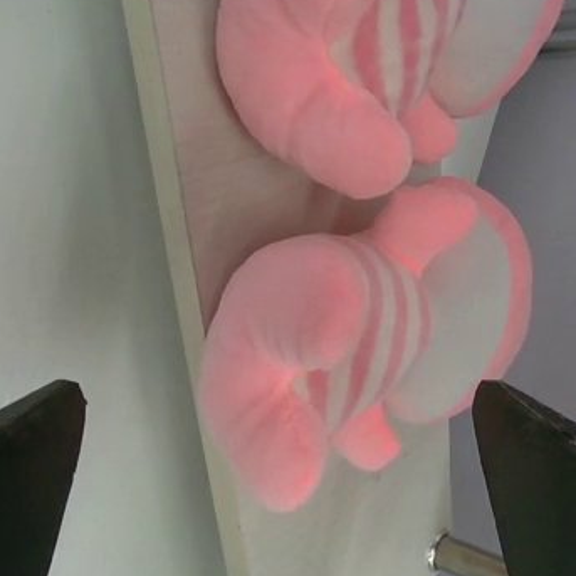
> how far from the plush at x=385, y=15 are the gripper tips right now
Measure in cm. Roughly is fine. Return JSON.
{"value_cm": 14}
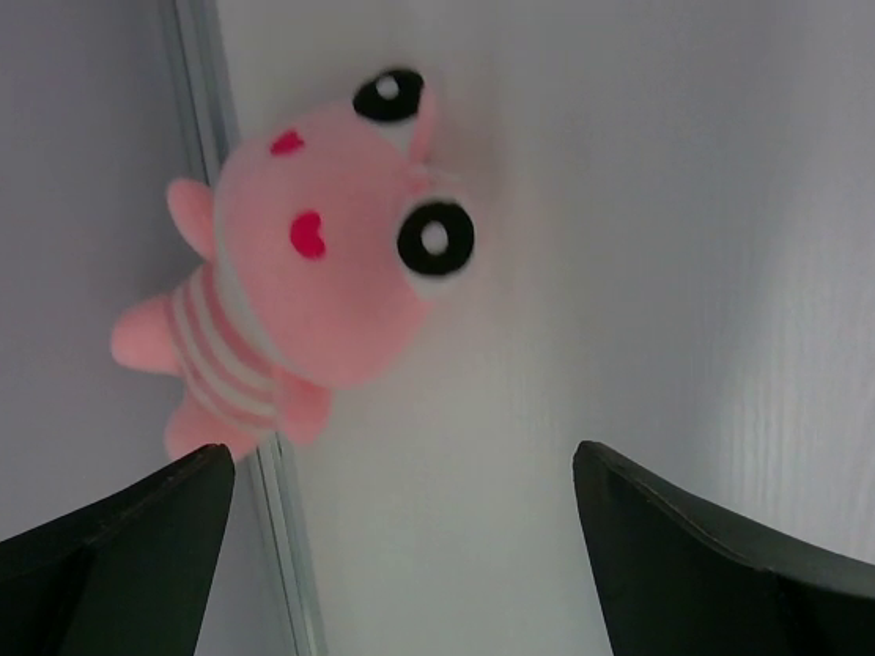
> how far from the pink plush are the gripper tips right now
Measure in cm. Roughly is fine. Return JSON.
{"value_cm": 12}
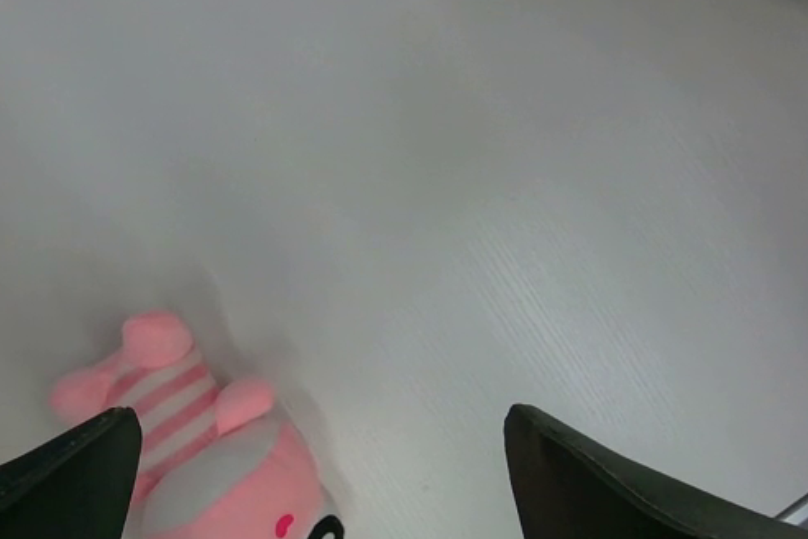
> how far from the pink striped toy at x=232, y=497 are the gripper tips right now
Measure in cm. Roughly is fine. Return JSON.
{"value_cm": 25}
